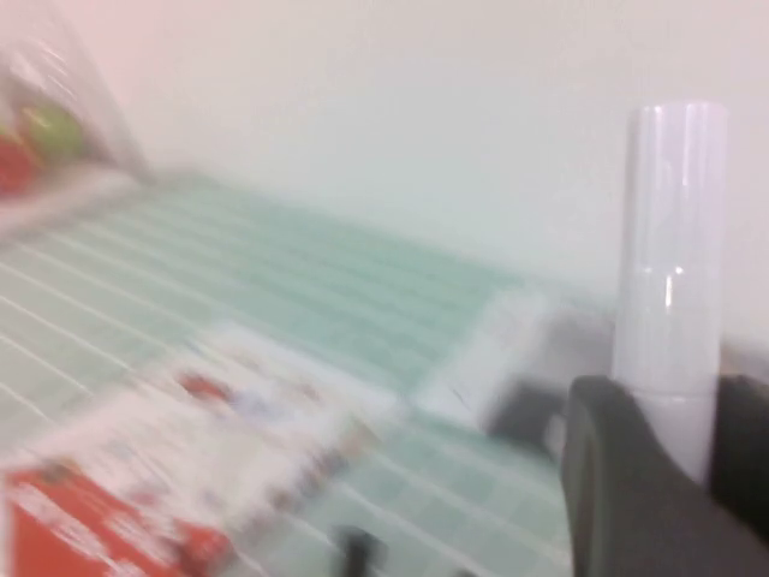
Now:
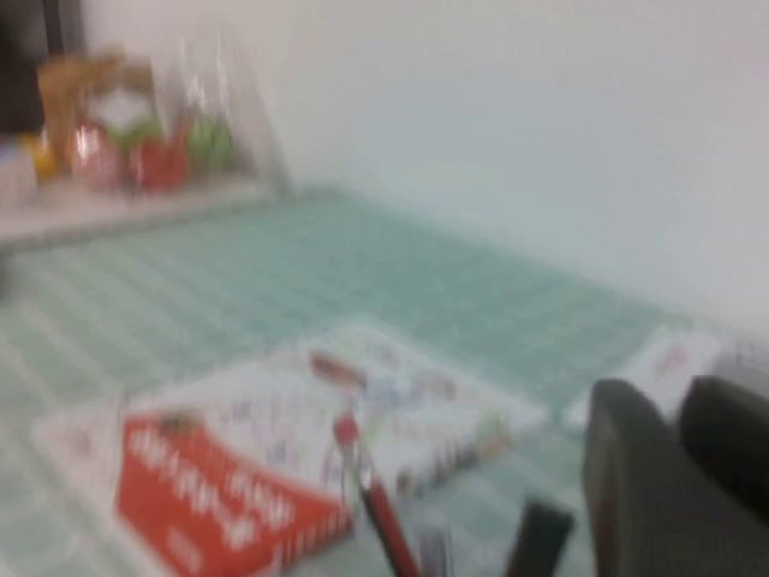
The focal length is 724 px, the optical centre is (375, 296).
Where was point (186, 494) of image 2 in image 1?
[73, 547]
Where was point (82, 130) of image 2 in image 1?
out of view
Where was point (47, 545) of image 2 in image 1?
out of view
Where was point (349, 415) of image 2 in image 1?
[219, 435]
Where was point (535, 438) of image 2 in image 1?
[390, 429]
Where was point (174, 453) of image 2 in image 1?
[55, 504]
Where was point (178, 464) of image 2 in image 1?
[59, 515]
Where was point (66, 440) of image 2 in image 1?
out of view
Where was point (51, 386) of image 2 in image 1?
out of view
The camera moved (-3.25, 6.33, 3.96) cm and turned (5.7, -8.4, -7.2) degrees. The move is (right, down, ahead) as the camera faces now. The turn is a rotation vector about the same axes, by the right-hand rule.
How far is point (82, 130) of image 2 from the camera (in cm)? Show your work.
Same point in image 1: out of view, so can't triangulate
Depth ≈ 94.0 cm
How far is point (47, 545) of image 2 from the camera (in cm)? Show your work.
Same point in image 1: out of view, so can't triangulate
Depth ≈ 37.8 cm
